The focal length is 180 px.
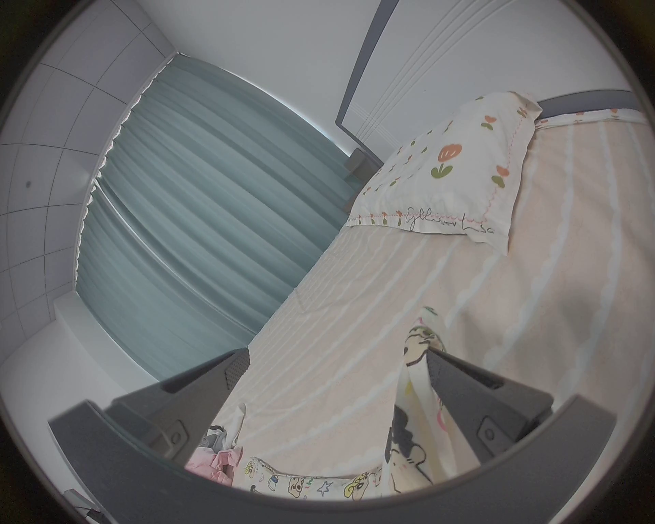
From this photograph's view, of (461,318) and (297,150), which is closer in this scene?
(461,318)

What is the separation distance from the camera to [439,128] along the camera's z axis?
35.3 cm

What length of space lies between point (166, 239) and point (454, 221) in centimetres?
181.3

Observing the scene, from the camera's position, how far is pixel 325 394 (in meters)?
0.276

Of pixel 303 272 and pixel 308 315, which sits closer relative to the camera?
pixel 308 315

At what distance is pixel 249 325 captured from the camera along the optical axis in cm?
142.6

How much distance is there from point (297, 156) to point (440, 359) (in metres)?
1.460

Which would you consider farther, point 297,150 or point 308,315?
point 297,150

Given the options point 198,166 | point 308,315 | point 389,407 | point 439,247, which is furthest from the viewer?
point 198,166

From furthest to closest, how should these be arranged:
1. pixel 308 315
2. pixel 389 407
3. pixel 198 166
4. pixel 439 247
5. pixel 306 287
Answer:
pixel 198 166
pixel 306 287
pixel 308 315
pixel 439 247
pixel 389 407

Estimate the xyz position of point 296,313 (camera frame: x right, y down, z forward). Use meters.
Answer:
(-0.130, 0.219, 0.738)

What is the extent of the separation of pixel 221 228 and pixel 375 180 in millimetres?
1166

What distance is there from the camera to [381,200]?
49.7 centimetres

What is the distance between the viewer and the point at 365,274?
45.2cm

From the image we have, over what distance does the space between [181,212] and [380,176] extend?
4.835ft

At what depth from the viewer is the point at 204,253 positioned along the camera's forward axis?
124.4 cm

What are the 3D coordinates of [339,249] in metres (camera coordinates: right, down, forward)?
(0.057, -0.056, 0.806)

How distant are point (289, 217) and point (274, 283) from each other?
1.742 ft

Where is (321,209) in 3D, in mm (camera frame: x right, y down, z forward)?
(-43, -408, 1344)

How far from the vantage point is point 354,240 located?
68.8cm

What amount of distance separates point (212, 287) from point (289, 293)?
65.8 cm

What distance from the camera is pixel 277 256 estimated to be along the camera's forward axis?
4.389ft

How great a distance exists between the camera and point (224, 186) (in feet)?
3.805
